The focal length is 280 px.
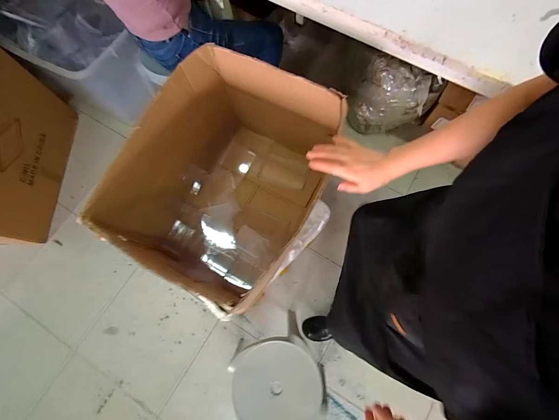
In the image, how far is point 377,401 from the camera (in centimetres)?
116.9

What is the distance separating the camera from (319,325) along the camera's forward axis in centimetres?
124.8

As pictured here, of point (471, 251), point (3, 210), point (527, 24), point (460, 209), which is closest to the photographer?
point (471, 251)

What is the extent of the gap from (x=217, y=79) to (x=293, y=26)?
1123 millimetres

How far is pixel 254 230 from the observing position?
1.042 m

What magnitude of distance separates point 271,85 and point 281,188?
1.325 feet

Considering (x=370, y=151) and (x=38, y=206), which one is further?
(x=38, y=206)

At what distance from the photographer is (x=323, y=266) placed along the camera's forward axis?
52.34 inches

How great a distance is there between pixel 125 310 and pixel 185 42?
1.165 metres

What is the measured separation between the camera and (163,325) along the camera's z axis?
4.274ft

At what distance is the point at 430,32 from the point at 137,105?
4.263 ft

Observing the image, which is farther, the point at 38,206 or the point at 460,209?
the point at 38,206

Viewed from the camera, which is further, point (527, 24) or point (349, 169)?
point (527, 24)

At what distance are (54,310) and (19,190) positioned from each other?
0.577 m

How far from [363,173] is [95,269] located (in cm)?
140.5

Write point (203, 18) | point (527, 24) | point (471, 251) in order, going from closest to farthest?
point (471, 251) < point (527, 24) < point (203, 18)

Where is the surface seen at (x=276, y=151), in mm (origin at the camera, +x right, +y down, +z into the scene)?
(-12, -242, 1171)

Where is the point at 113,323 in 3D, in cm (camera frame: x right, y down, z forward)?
(-76.6, 52.2, 130.8)

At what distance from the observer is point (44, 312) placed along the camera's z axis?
1328 millimetres

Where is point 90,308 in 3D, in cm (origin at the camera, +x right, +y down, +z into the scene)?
(-88.7, 46.2, 133.3)

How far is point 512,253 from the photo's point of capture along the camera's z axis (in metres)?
0.177

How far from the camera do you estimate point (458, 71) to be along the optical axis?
2.464 feet

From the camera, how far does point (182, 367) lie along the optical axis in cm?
123.6
